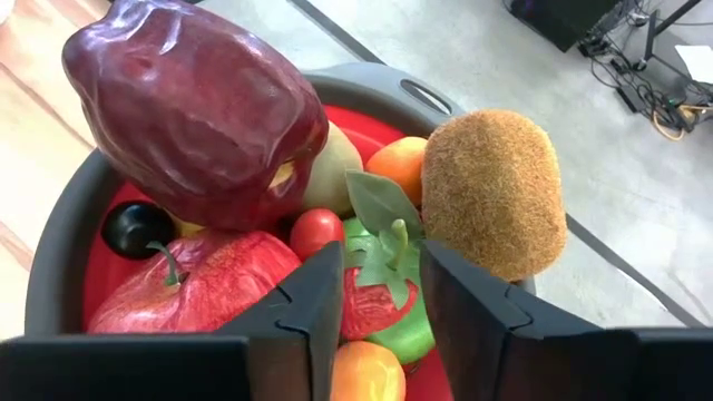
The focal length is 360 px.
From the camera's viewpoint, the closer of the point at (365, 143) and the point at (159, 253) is the point at (159, 253).
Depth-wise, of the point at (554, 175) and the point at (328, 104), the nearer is the point at (554, 175).
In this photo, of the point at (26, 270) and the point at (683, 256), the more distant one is the point at (683, 256).
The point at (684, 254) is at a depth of 173.5 centimeters.
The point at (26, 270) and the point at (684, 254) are 236.2 centimeters apart.
